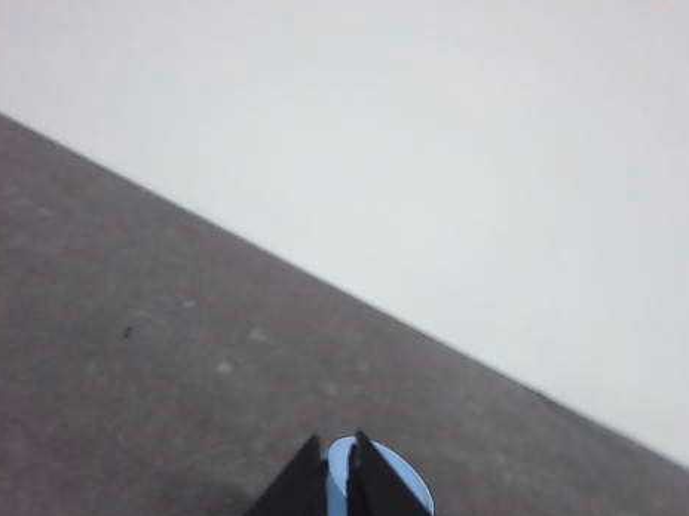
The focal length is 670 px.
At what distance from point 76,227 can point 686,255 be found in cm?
64.7

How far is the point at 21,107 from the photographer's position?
2.343 ft

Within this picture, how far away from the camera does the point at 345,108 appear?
2.328ft

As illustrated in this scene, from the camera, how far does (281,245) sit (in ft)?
2.526

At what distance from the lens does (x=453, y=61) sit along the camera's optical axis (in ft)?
2.262

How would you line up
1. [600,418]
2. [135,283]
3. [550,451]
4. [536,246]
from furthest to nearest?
[600,418] > [536,246] > [550,451] > [135,283]

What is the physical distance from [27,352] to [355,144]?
409mm

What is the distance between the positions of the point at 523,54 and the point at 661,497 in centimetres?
51.1

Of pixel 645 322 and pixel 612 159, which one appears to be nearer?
pixel 612 159

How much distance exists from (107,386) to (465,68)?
46.6cm

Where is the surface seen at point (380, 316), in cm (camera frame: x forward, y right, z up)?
(78.4, 4.3, -6.9)

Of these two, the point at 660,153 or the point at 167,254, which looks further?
the point at 660,153

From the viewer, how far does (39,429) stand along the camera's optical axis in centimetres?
37.5

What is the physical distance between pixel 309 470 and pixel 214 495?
0.335m

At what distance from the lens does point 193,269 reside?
642 mm

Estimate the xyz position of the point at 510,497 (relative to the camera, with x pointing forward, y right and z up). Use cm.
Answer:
(58.5, 14.5, -21.1)

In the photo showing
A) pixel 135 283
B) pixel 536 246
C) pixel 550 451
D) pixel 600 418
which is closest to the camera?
pixel 135 283

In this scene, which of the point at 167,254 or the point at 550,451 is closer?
the point at 167,254

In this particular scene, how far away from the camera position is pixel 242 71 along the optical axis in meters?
0.697

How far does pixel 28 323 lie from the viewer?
44.7cm

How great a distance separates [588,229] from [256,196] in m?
0.371

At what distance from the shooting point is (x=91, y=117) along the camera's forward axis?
0.717m

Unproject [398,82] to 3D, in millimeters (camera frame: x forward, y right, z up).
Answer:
(698, 55, 178)
